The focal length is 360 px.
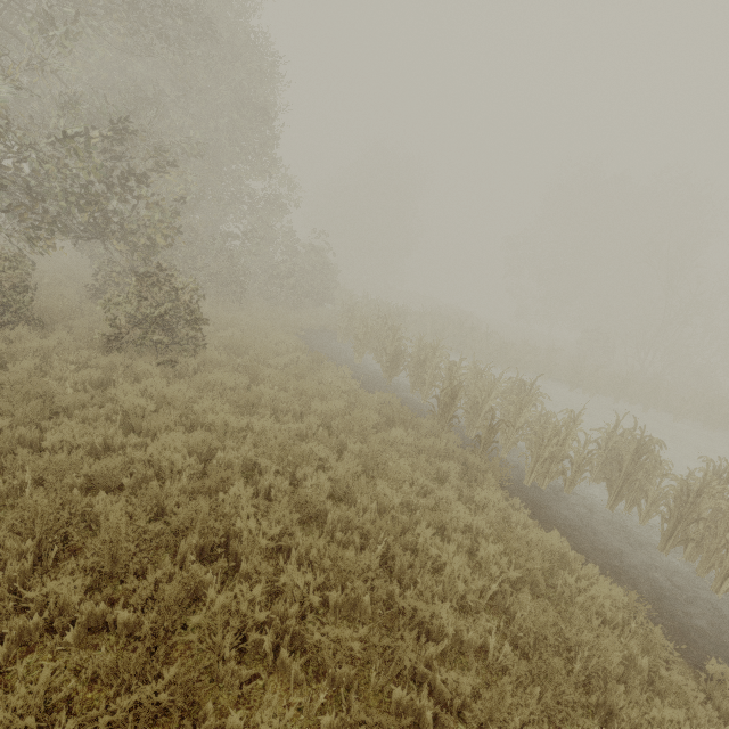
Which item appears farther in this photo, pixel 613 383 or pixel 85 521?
pixel 613 383

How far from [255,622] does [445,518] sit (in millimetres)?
2951

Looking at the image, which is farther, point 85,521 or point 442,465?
point 442,465

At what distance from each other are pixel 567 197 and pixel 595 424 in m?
30.4

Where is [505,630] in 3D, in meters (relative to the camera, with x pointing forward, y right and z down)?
(4.14, 1.60, 3.02)

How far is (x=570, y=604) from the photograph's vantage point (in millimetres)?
4891

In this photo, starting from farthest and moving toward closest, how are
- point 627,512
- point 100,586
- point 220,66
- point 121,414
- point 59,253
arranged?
point 59,253 → point 220,66 → point 627,512 → point 121,414 → point 100,586

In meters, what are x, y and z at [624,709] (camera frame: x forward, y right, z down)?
(3.50, 2.50, 3.31)

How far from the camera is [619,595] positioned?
4.97 m

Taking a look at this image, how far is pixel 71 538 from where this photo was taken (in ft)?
12.8

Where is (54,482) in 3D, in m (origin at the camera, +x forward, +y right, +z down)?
(4.41, -3.75, 1.43)

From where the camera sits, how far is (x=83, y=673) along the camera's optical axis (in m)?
2.99

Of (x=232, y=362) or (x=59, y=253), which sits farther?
(x=59, y=253)

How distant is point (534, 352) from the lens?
2094 cm

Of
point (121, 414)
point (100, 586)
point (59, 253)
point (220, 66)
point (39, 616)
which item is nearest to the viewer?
point (39, 616)

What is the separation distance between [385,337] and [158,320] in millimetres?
8525

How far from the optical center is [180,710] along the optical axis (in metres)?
2.77

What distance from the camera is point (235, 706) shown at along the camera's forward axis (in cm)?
309

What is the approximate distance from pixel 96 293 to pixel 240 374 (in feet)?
22.5

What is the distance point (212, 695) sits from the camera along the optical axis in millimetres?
3070

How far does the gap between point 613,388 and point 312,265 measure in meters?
18.1

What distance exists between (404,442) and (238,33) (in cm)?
1514
